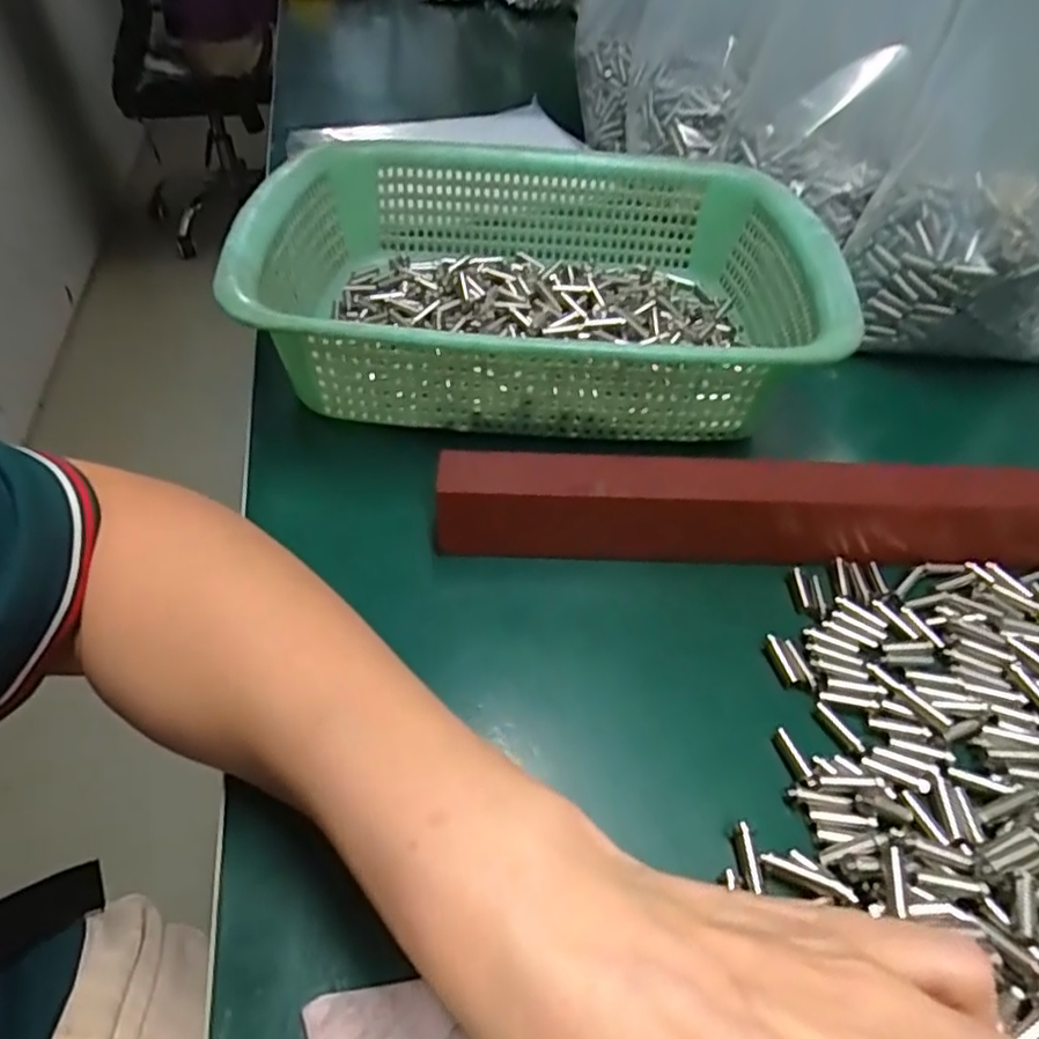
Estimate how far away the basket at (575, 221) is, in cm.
38.5
